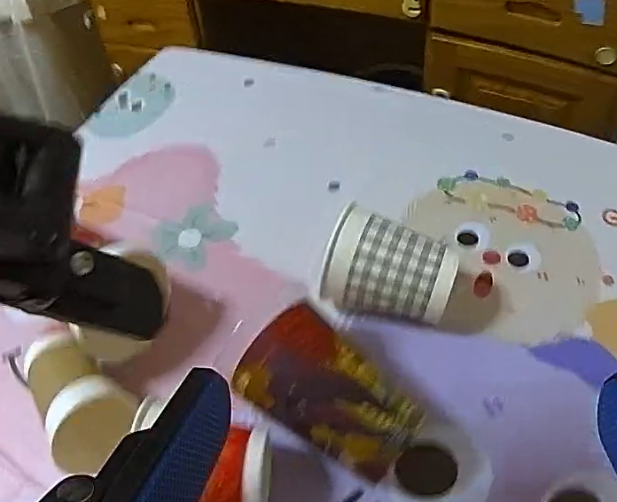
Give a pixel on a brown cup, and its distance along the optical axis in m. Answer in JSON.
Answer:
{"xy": [73, 393], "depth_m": 0.356}

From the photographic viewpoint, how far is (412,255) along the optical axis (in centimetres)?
43.4

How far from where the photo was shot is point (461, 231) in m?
0.505

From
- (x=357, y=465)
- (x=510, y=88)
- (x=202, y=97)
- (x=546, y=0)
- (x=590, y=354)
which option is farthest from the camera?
(x=510, y=88)

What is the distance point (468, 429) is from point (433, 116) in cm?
37.3

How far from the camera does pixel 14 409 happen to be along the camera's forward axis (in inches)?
17.09

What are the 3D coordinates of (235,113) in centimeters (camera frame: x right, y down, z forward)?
(-9.3, -16.6, 65.2)

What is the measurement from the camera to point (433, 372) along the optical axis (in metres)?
0.421

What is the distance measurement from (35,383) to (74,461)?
0.065 meters

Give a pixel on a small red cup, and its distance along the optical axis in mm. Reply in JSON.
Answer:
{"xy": [237, 468], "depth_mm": 342}

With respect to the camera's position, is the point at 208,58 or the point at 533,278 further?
the point at 208,58

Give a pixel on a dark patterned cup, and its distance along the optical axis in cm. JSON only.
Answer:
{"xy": [330, 393], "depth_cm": 35.5}

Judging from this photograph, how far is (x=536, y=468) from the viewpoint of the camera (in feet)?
1.181

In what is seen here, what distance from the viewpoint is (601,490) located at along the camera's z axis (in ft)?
1.111

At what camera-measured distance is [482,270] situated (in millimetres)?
475

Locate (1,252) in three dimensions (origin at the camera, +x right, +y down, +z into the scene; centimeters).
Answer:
(-8.0, 0.1, 12.4)

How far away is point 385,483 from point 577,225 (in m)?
0.315

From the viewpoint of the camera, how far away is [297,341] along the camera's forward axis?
36.8 centimetres

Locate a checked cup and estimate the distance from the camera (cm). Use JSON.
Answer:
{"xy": [392, 264], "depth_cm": 43.5}

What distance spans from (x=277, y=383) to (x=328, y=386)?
0.113 feet
